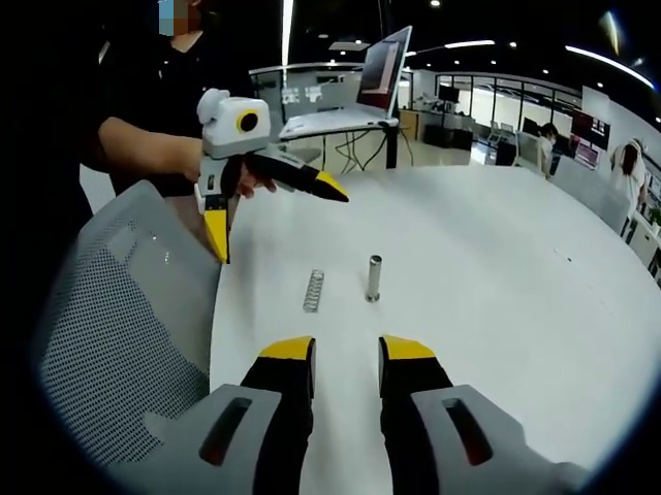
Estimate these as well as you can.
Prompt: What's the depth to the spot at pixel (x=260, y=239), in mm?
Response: ~339 mm

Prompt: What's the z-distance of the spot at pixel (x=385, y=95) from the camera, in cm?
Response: ~41.6 cm

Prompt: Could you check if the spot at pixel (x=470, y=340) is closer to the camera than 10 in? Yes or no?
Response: Yes

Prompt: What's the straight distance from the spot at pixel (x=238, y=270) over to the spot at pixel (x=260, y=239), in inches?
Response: ~2.9 in

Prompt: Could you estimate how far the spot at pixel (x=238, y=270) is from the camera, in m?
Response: ~0.283 m

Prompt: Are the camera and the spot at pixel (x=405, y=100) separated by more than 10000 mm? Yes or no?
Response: No

